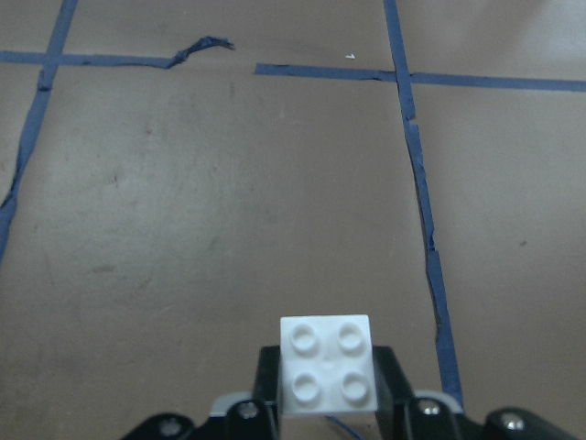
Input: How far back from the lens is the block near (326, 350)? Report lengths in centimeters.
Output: ~14.4 cm
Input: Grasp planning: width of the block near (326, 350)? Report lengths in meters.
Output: ~0.031 m
